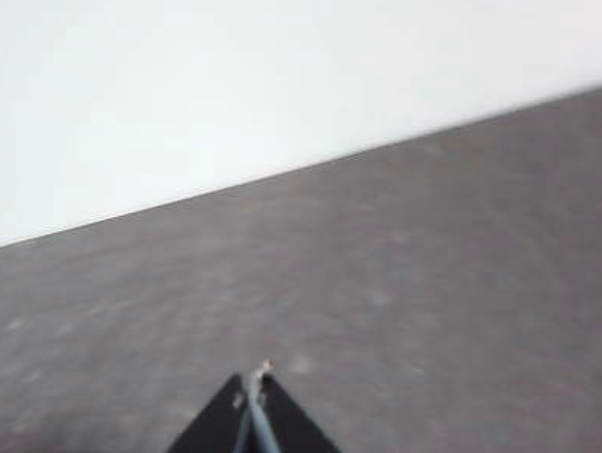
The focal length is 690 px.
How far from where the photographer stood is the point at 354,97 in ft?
2.521

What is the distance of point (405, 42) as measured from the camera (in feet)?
2.400

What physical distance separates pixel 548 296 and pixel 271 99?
0.396 metres

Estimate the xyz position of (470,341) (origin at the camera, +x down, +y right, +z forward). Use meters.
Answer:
(0.079, 0.116, 0.485)

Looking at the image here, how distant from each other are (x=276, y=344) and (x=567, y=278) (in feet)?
0.720

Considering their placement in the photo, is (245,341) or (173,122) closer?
(245,341)

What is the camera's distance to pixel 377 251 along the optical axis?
2.009ft

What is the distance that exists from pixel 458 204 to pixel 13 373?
0.444 metres

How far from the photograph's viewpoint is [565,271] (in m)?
0.513

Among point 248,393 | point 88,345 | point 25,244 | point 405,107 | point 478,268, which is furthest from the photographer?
point 25,244

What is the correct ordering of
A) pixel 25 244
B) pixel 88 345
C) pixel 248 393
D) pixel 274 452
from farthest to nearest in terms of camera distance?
1. pixel 25 244
2. pixel 88 345
3. pixel 248 393
4. pixel 274 452

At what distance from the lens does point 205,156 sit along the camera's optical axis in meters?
0.823

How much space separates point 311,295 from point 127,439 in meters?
0.192

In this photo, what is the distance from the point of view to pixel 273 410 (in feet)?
0.375

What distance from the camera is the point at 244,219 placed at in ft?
2.460

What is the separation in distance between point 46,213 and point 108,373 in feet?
1.212

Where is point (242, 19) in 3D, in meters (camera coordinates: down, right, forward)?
(-0.216, -0.062, 0.734)

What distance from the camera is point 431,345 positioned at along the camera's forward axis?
0.494 m

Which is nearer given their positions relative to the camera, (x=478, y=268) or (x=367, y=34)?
(x=478, y=268)

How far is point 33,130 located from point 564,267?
2.020ft

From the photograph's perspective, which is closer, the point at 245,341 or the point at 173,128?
the point at 245,341

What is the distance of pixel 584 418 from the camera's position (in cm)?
40.6

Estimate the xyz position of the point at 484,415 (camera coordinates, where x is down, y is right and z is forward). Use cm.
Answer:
(11.5, 11.1, 42.9)
